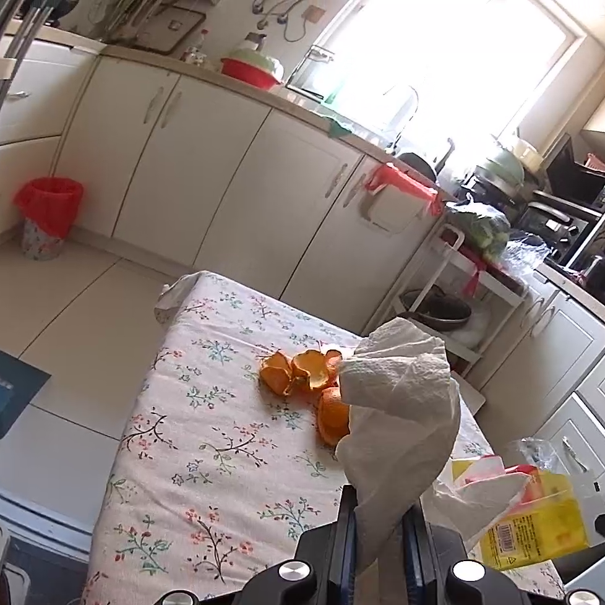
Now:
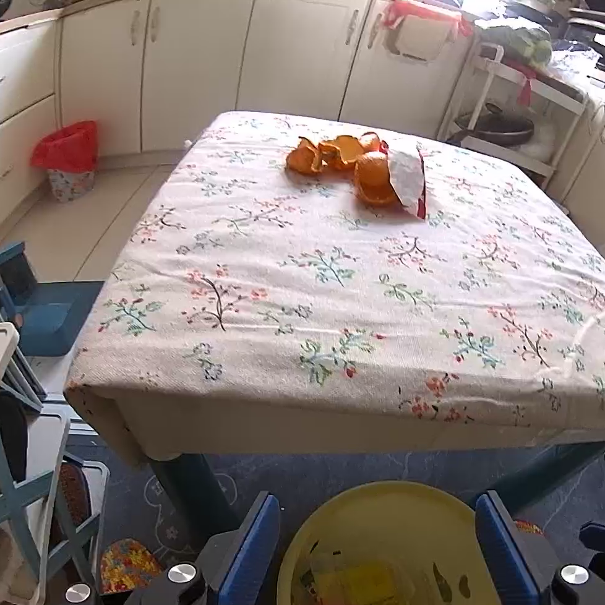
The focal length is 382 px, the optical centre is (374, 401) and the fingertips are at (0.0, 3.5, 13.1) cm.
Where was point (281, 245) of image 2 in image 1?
[259, 492]
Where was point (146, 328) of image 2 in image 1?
[159, 568]
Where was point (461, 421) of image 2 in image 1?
out of view
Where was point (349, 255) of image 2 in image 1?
[312, 508]
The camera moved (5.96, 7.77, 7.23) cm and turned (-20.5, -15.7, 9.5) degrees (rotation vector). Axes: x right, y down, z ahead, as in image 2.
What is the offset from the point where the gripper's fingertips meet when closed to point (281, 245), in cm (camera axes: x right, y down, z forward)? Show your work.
Same point in image 1: (259, 492)
Lens distortion: too large to triangulate
Estimated depth ~ 24.2 cm
Right of the camera ~ -6.4 cm
Down from the camera ~ -10.7 cm
From the fingertips = (right, down, depth) - fingertips = (-6.4, -10.7, 24.2) - (0.0, 3.5, 13.1) = (-6.4, -14.2, 11.1) cm
Between the fingers? no
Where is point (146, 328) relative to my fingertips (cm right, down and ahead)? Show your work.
Same point in image 1: (159, 568)
Lens distortion: significant, but it mostly cancels in the depth
Without the rotation = (159, 568) rotated by (20.5, 15.7, -9.5) degrees = (308, 433)
Parallax in x = 308 - 146 = 162 px
Pixels from centre = 308 - 374 = -66 px
Depth = (focal length * move right - pixels from centre * move ahead) / parallax = (382 * 5.96 - (-66) * 7.23) / 162 = (2276.72 - (-477.18)) / 162 = 2753.9 / 162 = 17.0 cm
Right of the camera ~ -11.9 cm
Down from the camera ~ -3.8 cm
From the fingertips = (right, down, depth) - fingertips = (-11.9, -3.8, 17.0) - (0.0, 3.5, 13.1) = (-11.9, -7.3, 3.9) cm
Between the fingers? no
